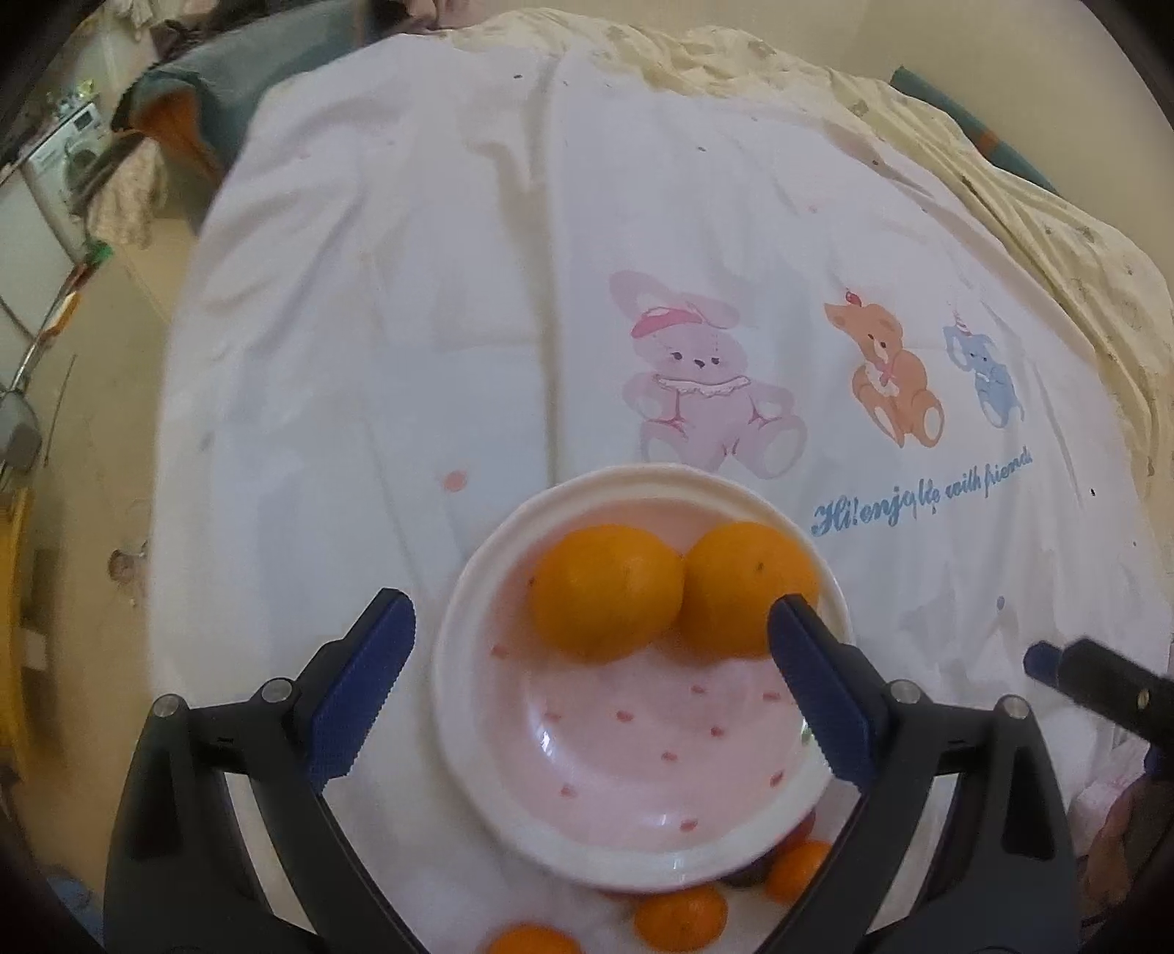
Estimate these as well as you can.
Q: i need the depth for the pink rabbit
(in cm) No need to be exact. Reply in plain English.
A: About 26cm from the camera.
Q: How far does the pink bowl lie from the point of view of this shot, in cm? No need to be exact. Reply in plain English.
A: 18cm.
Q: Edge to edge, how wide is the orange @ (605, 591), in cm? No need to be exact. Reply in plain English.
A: I'd put it at 6cm.
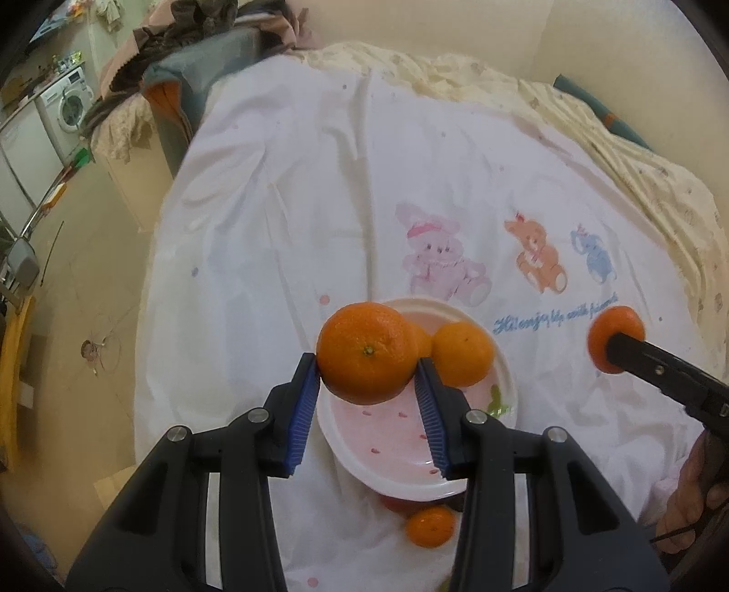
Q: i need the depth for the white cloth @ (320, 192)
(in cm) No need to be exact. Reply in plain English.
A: About 35cm from the camera.
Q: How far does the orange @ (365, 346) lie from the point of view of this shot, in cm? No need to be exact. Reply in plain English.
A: 10cm.
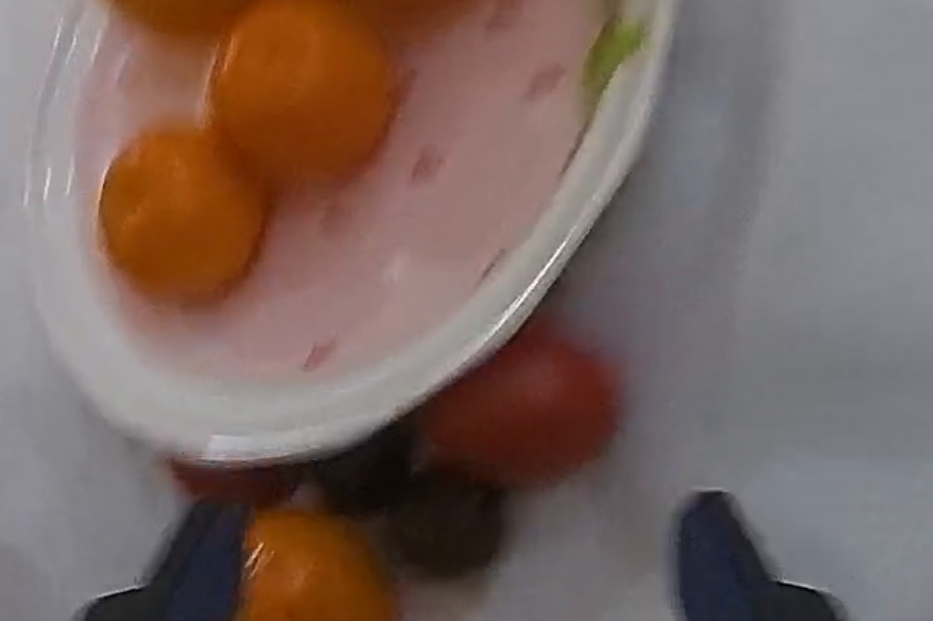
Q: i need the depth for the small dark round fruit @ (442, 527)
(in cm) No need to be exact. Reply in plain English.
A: About 17cm from the camera.
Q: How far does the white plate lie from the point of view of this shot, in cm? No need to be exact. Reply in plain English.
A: 19cm.
